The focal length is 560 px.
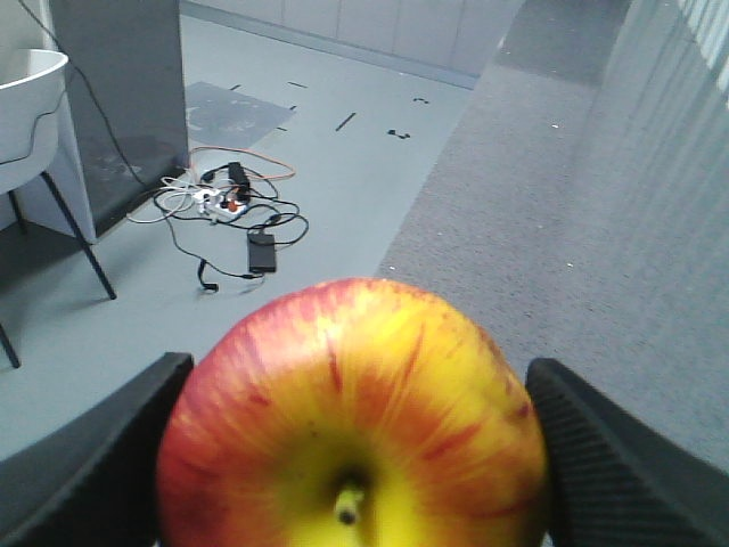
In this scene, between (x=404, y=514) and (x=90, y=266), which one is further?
(x=90, y=266)

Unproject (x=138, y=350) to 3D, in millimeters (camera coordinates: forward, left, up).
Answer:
(1718, 679, -291)

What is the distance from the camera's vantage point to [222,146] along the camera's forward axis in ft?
9.02

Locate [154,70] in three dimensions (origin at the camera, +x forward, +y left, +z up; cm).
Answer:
(208.7, 76.4, 68.0)

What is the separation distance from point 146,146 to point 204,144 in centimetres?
55.4

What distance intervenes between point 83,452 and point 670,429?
707 millimetres

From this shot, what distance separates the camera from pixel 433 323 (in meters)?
0.10

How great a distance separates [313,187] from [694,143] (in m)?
1.59

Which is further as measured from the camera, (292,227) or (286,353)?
(292,227)

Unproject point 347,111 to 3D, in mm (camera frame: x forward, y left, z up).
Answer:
(3239, 83, 826)

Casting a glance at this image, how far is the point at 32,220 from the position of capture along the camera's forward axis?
83.44 inches

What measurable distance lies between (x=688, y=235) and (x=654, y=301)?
235 millimetres

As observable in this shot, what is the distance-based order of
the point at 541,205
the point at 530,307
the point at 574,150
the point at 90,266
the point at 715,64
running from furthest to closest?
the point at 90,266, the point at 715,64, the point at 574,150, the point at 541,205, the point at 530,307

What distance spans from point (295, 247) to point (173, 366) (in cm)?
209.5

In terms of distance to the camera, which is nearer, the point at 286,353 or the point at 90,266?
the point at 286,353

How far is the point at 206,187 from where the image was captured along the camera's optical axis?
2436 millimetres

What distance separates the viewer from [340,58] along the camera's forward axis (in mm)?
3885

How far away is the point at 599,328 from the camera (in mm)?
771

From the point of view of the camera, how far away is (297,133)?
2944mm

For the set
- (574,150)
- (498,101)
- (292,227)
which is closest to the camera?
(574,150)

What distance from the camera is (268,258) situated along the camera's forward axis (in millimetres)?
2112

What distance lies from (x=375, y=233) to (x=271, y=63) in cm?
187.9

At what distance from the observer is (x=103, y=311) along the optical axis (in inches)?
71.88
